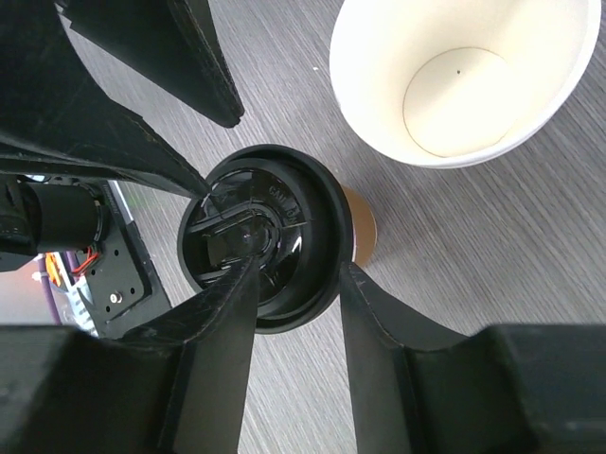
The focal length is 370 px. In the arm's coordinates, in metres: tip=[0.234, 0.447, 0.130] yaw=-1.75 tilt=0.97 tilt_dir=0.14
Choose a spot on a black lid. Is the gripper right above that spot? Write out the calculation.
Black lid: pixel (285, 215)
Where the gripper would land: (299, 270)
Gap right in the picture ~ -0.008 m
Gap up in the picture ~ 0.023 m
Picture right, in the arm's axes = (cos(yaw), sin(yaw)) = (cos(-1.75), sin(-1.75)) = (-0.178, -0.984)
Picture up, in the arm's axes = (-sin(yaw), cos(yaw)) = (0.984, -0.178)
Move = gap right * picture right + gap up * picture up = -0.008 * (-0.178, -0.984) + 0.023 * (0.984, -0.178) = (0.024, 0.004) m
New position = tip + move = (0.234, 0.447) + (0.024, 0.004) = (0.258, 0.451) m
Distance to move = sqrt(0.024**2 + 0.004**2) = 0.024 m
Lined up (within 0.02 m)? 0.024 >= 0.02, so no
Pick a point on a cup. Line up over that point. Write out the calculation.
Cup: pixel (445, 84)
Where the gripper would land: (299, 270)
Gap right in the picture ~ 0.050 m
Gap up in the picture ~ 0.101 m
Picture right, in the arm's axes = (cos(yaw), sin(yaw)) = (cos(-1.75), sin(-1.75)) = (-0.178, -0.984)
Picture up, in the arm's axes = (-sin(yaw), cos(yaw)) = (0.984, -0.178)
Move = gap right * picture right + gap up * picture up = 0.050 * (-0.178, -0.984) + 0.101 * (0.984, -0.178) = (0.090, -0.067) m
New position = tip + move = (0.234, 0.447) + (0.090, -0.067) = (0.324, 0.380) m
Distance to move = sqrt(0.090**2 + (-0.067)**2) = 0.112 m
Lined up before the move (within 0.02 m)? 0.112 >= 0.02, so no
